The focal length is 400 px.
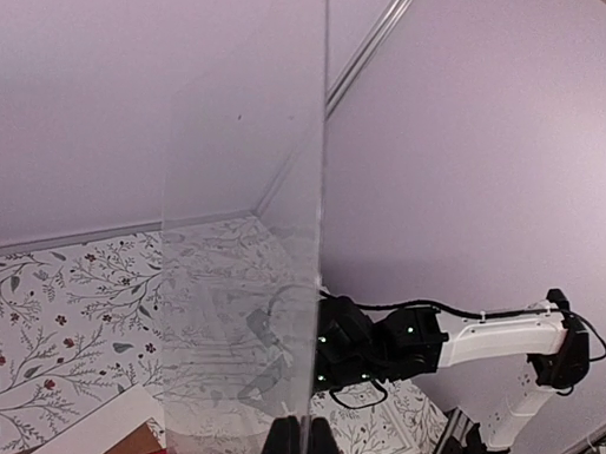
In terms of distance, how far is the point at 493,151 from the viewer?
30.67 inches

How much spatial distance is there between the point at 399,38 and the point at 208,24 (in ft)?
1.640

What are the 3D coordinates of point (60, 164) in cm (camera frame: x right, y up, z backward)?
(-36.2, 9.4, -52.2)

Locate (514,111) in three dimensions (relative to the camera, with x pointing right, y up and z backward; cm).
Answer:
(44.5, 24.3, -74.3)

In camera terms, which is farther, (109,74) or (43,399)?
(109,74)

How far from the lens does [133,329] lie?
569 millimetres

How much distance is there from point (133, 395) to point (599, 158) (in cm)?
93.0

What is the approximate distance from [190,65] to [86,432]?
54.2 centimetres

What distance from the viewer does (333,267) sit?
1.011 meters

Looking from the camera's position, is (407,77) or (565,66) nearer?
(565,66)

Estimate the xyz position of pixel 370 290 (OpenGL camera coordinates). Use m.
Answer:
(0.165, -0.155, -0.963)

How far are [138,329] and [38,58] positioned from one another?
41.6 cm

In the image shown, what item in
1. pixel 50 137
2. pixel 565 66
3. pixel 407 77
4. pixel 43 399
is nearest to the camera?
pixel 43 399

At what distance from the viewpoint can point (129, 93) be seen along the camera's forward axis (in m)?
0.531

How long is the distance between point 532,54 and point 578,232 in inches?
15.15

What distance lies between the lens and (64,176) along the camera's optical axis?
1.778 ft

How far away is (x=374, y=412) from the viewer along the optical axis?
72.1cm

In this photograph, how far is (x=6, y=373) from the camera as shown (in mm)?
388

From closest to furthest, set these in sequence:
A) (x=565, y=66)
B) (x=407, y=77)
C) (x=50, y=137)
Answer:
(x=50, y=137)
(x=565, y=66)
(x=407, y=77)

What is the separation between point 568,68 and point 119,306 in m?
0.960

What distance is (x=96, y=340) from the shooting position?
513mm

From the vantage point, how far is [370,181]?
0.937m

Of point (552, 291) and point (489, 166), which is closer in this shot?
point (552, 291)
